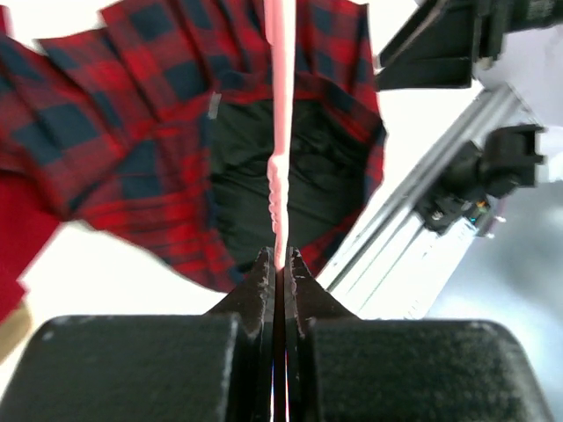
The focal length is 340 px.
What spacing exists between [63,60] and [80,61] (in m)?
0.016

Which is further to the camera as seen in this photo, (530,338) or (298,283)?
(530,338)

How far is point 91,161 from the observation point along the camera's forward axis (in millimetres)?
348

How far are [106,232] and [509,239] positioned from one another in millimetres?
656

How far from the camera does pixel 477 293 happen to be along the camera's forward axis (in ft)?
1.841

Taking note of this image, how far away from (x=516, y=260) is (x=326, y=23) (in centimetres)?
53.0

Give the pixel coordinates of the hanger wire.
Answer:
(280, 132)

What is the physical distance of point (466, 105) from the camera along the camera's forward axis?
0.670m

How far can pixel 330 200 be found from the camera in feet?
1.595

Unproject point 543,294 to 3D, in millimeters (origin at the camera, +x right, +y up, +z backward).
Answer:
(471, -155, -610)

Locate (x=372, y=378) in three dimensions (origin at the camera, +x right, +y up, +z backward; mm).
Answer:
(8, -15, -30)

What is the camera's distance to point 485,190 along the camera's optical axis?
52.0cm

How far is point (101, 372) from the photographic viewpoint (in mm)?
30

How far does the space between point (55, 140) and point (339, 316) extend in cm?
36.2

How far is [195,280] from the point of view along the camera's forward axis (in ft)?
1.229

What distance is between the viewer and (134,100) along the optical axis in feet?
1.318

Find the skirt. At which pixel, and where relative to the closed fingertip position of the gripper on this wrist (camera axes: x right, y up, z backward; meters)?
[115, 149], offset (-0.177, 0.082, -0.215)

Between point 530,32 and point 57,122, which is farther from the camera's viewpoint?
point 530,32

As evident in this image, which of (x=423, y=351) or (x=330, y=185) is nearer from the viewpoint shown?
(x=423, y=351)
